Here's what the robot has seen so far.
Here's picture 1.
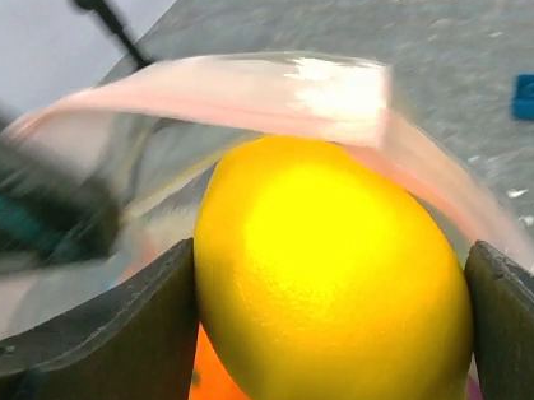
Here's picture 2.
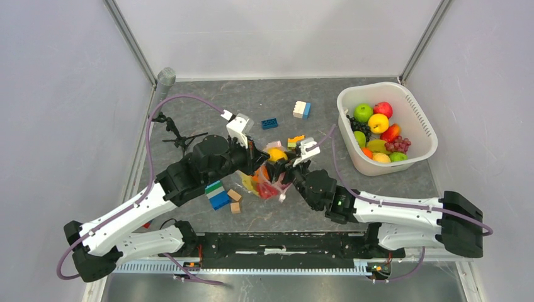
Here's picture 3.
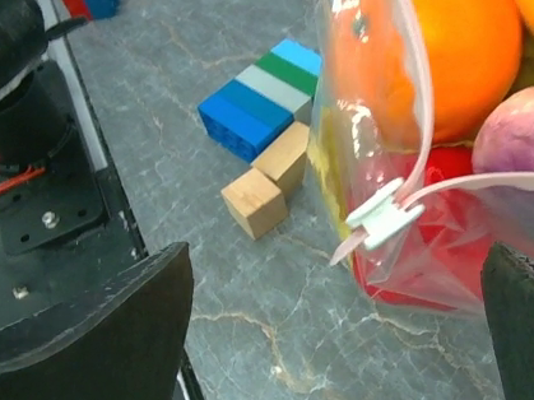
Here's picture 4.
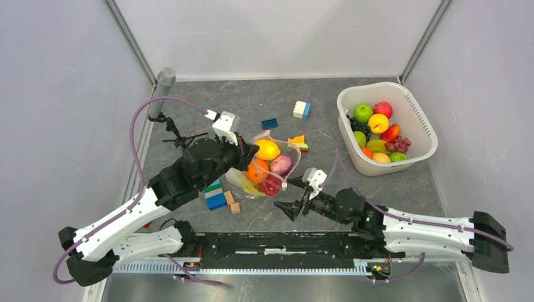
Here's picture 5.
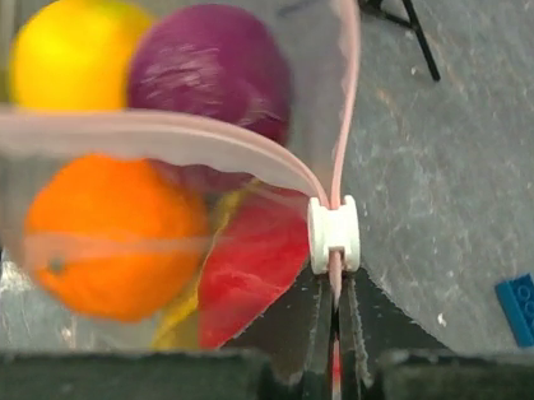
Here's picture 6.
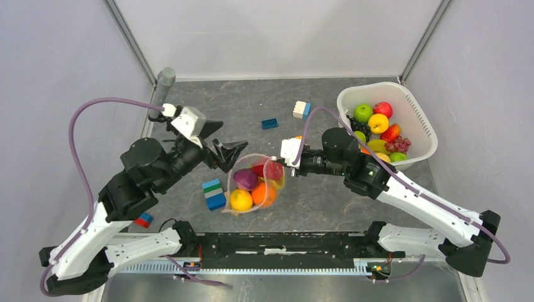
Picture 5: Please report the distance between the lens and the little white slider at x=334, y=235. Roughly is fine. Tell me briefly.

Roughly 0.12 meters from the viewpoint.

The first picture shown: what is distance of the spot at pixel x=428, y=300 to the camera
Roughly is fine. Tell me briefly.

Estimated at 0.12 meters.

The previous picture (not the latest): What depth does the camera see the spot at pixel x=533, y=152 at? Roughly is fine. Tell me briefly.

About 0.59 meters.

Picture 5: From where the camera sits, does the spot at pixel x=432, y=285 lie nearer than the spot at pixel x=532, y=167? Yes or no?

yes

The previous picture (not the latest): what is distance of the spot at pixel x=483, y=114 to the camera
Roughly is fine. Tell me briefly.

Roughly 0.59 meters from the viewpoint.

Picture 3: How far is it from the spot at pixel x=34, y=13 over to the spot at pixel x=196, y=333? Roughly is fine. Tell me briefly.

It comes to 0.23 meters.

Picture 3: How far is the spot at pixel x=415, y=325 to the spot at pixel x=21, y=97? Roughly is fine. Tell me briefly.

Best guess: 0.30 meters.

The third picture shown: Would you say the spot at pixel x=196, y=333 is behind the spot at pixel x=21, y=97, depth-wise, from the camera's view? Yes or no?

no

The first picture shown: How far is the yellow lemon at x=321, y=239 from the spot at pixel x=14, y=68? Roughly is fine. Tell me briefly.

It comes to 0.66 meters.

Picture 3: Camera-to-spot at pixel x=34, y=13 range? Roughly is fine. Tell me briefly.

0.37 meters from the camera.

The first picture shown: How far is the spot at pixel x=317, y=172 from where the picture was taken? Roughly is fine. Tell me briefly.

0.13 meters from the camera.

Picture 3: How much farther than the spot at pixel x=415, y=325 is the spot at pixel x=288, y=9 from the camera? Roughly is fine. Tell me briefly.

My estimate is 0.20 meters.

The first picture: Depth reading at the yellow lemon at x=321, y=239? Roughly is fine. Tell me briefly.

The camera is 0.12 meters from the yellow lemon at x=321, y=239.

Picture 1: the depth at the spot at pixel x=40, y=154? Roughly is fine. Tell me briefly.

0.10 meters, roughly.

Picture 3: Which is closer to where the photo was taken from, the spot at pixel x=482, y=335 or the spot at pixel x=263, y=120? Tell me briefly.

The closer one is the spot at pixel x=482, y=335.

